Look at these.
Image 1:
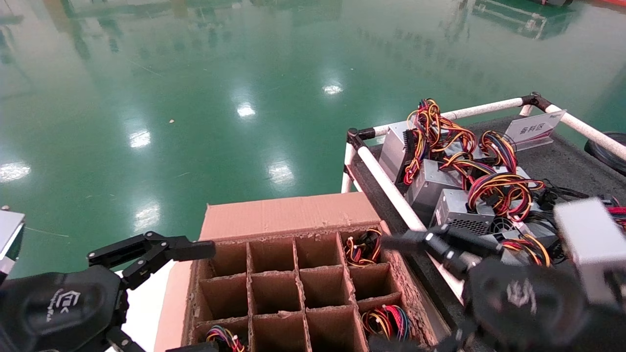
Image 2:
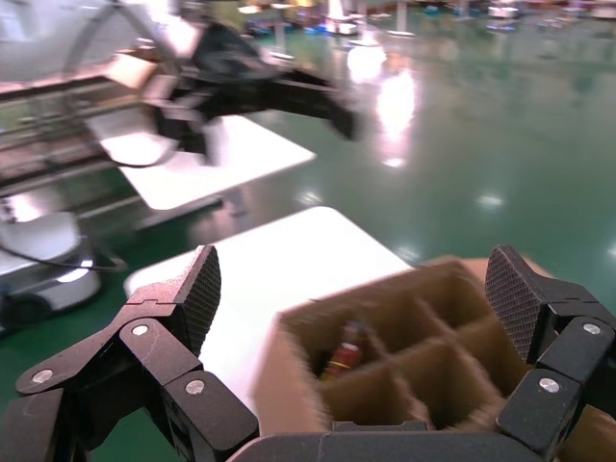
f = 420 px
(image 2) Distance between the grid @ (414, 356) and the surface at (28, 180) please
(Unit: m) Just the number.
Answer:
2.38
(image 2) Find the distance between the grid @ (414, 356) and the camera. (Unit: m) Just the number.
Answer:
0.45
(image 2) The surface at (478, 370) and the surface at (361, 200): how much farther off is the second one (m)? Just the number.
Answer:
2.15
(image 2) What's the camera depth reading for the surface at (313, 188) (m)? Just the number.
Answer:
2.76
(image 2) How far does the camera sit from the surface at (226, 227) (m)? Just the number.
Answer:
2.42
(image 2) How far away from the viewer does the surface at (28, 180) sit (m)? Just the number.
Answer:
2.21
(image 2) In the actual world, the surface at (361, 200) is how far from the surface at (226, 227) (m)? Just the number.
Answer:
0.83
